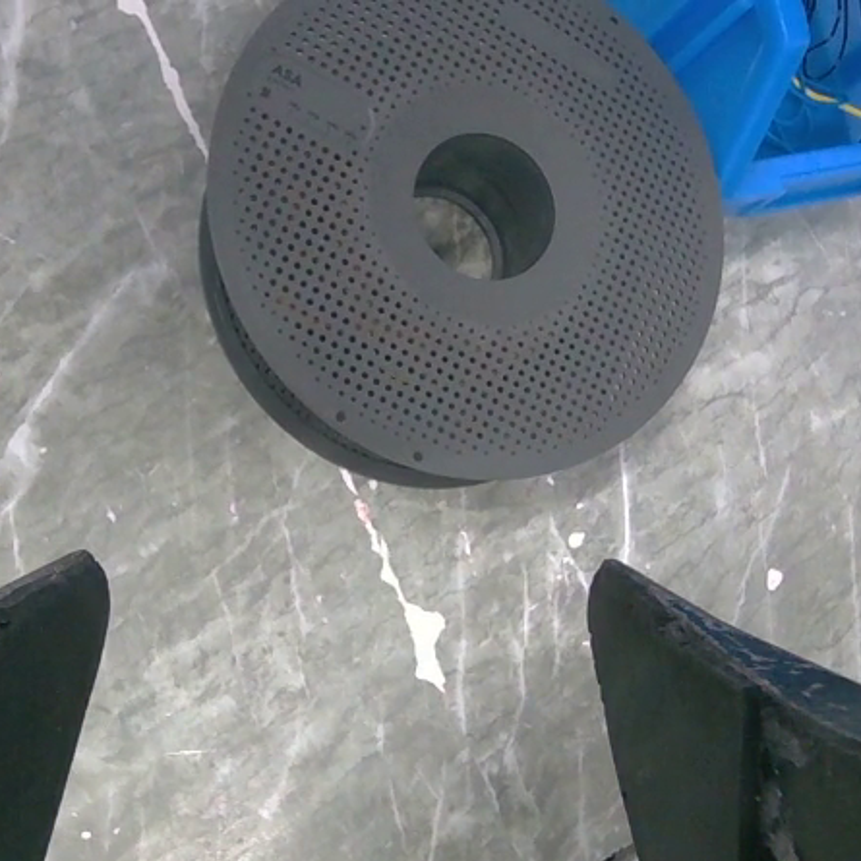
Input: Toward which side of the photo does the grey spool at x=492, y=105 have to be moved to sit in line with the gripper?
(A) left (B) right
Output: A
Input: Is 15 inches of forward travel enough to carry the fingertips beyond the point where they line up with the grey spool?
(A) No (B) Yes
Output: B
